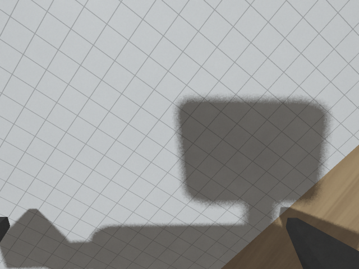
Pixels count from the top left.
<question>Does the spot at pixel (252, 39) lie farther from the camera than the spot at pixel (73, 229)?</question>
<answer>No.</answer>
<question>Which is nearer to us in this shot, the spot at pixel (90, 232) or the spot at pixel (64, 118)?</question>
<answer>The spot at pixel (64, 118).</answer>
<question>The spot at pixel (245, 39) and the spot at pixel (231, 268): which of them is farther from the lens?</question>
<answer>The spot at pixel (231, 268).</answer>
